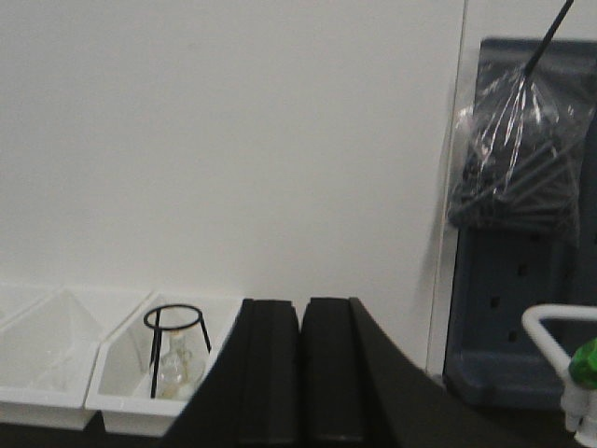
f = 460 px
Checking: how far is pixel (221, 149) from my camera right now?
About 28.9 inches.
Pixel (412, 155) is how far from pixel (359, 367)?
About 26.0 inches.
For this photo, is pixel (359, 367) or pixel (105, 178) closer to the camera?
Pixel (359, 367).
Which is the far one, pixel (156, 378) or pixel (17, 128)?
Pixel (17, 128).
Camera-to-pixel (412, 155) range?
About 28.2 inches.
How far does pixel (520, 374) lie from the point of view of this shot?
About 27.1 inches.
